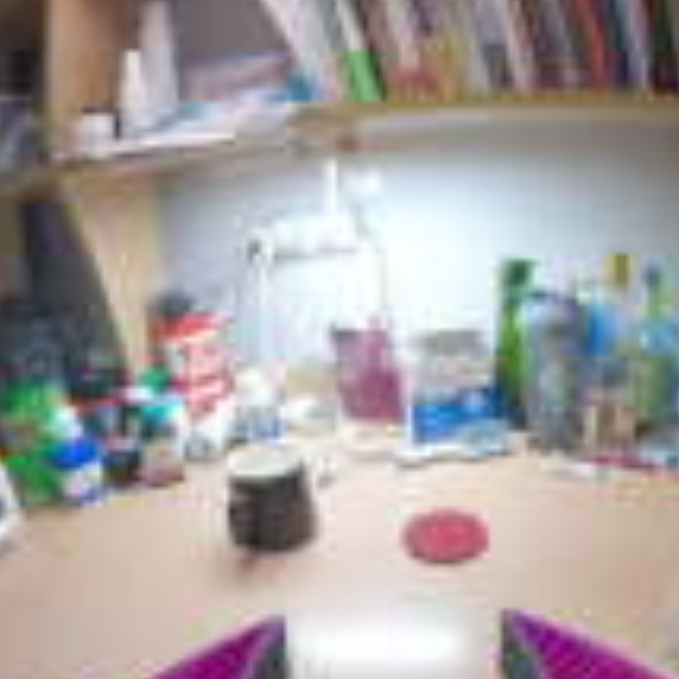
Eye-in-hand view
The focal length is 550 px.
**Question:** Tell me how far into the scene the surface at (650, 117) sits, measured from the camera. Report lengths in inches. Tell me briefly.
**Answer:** Estimated at 23.0 inches.

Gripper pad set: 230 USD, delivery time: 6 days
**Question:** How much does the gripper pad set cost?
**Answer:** 230 USD

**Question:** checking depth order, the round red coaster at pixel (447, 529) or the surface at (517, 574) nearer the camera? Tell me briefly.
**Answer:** That would be the surface at (517, 574).

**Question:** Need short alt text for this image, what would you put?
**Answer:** Gripper view of mug and red coaster on cluttered desk

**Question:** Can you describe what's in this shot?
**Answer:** A cluttered wooden desk with a dark mug and a round red disc in the open area, bottles and boxes along the back, and a shelf of books above.

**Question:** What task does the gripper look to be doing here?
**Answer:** Probably putting the mug on the coaster

